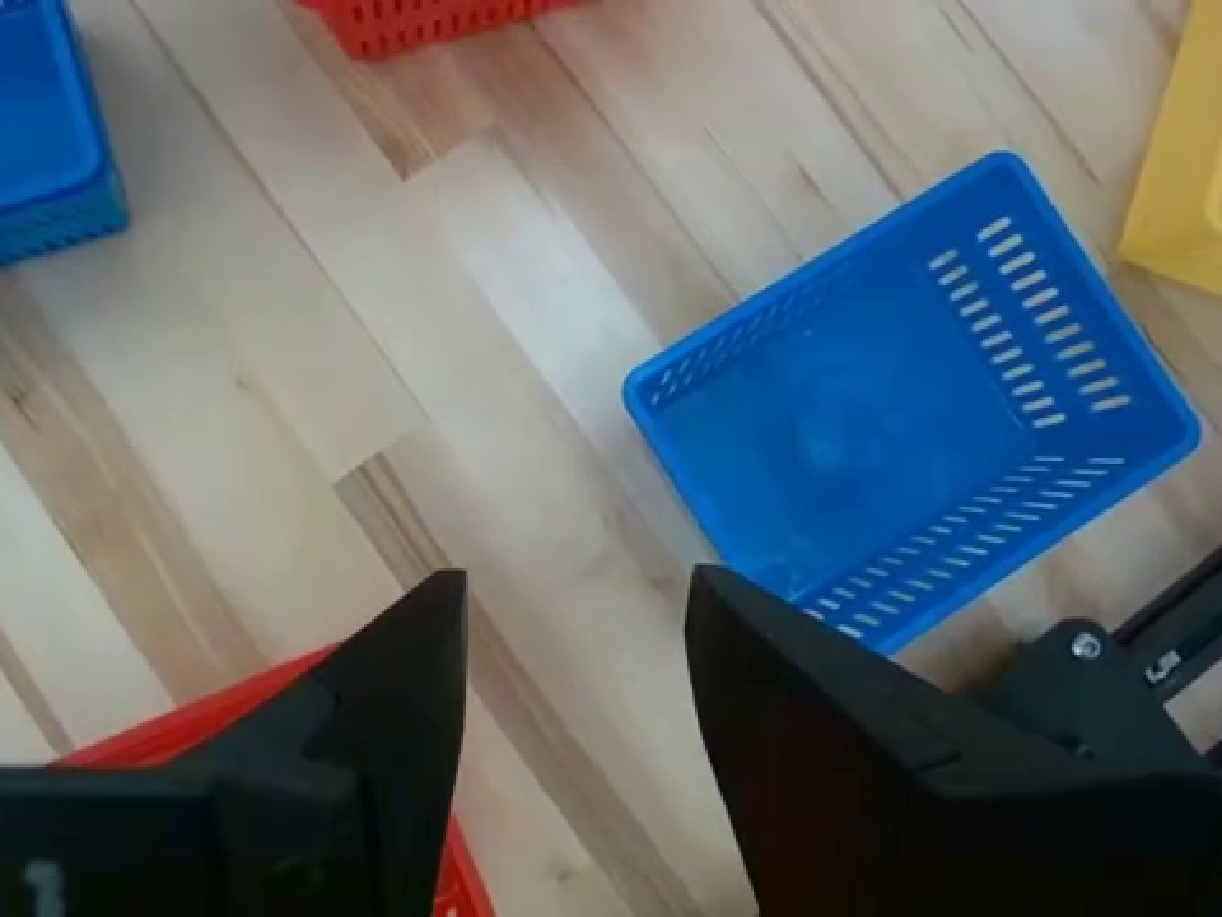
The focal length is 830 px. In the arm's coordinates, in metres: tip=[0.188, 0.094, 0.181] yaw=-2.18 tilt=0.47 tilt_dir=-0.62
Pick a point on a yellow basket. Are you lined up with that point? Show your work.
Yellow basket: pixel (1215, 233)
Where the gripper would land: (532, 570)
Error right in the image ≈ 0.227 m
Error up in the image ≈ 0.112 m
Image right, in the arm's axes = (cos(yaw), sin(yaw)) = (cos(-2.18), sin(-2.18)) = (-0.572, -0.820)
Image up, in the arm's axes = (-sin(yaw), cos(yaw)) = (0.820, -0.572)
Move = error right × image right + error up × image up = 0.227 × (-0.572, -0.820) + 0.112 × (0.820, -0.572) = (-0.038, -0.250) m
New position = tip + move = (0.188, 0.094) + (-0.038, -0.250) = (0.150, -0.156) m
Distance to move = √((-0.038)² + (-0.250)²) = 0.253 m
Lined up (within 0.02 m)? 0.253 ≥ 0.02, so no
